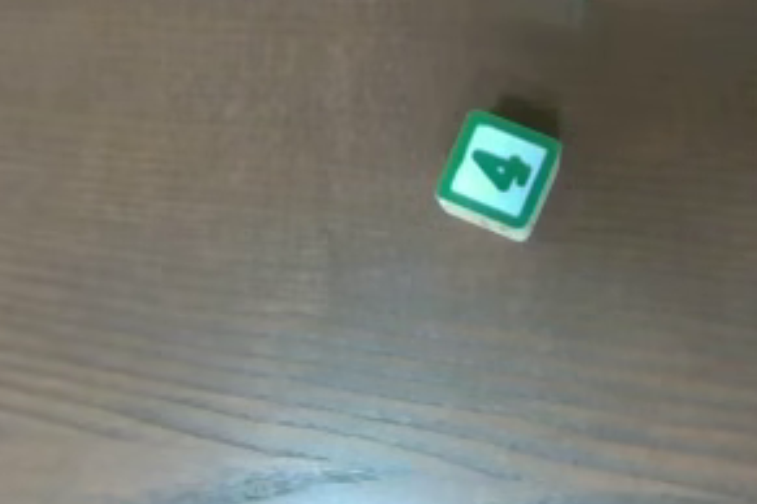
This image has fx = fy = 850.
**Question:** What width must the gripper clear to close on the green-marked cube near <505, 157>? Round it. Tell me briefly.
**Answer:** Roughly 3 cm.

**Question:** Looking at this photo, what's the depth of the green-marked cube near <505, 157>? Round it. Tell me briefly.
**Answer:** About 25 cm from the camera.

